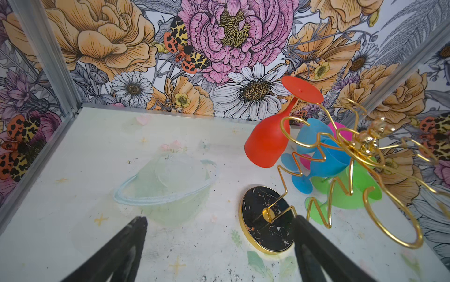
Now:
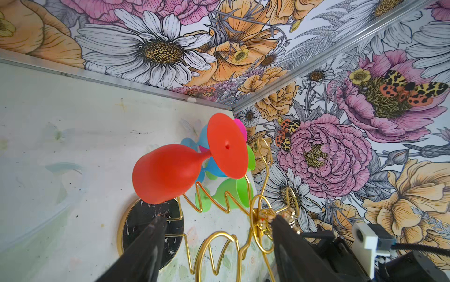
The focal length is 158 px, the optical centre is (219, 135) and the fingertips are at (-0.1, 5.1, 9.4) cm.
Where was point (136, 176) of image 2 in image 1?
[247, 148]
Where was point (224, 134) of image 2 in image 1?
[297, 86]
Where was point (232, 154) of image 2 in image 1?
[305, 94]
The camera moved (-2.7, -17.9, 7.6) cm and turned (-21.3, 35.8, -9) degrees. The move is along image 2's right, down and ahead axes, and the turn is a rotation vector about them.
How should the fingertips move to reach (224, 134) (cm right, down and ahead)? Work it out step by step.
In image 1: (297, 86)
Lens distortion: small
Corrected for the turn = (297, 86) rotated by (21.3, -35.8, 9) degrees = (208, 26)
Parallax in y = 26 − 134 = -108 px
Pixels from centre = 26 − 135 = -109 px
Depth = (focal length × move down − pixels from centre × move ahead) / parallax = (158 × (-17.9) − (-109) × 7.6) / (-108) = (-2828.2 − (-828.4)) / (-108) = -1999.8 / (-108) = 18.5 cm
Right of the camera = (x − centre x) × depth / focal length = (224 − 219) × 18.5 / 158 = 0.6 cm
Down from the camera = (y − centre y) × depth / focal length = (134 − 135) × 18.5 / 158 = -0.1 cm
From the fingertips = (right, down, depth) − fingertips = (0.6, -0.1, 18.5) − (-0.1, 5.1, 9.4) = (0.7, -5.2, 9.1) cm
Between the fingers? no
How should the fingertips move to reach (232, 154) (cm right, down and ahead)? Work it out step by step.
In image 1: (305, 94)
Lens distortion: small
Corrected for the turn = (305, 94) rotated by (21.3, -35.8, 9) degrees = (213, 39)
Parallax in y = 39 − 154 = -115 px
Pixels from centre = 39 − 135 = -96 px
Depth = (focal length × move down − pixels from centre × move ahead) / parallax = (158 × (-17.9) − (-96) × 7.6) / (-115) = (-2828.2 − (-729.6)) / (-115) = -2098.6 / (-115) = 18.2 cm
Right of the camera ≈ 1.5 cm
Down from the camera ≈ 2.0 cm
From the fingertips = (right, down, depth) − fingertips = (1.5, 2.0, 18.2) − (-0.1, 5.1, 9.4) = (1.6, -3.1, 8.8) cm
Between the fingers? no
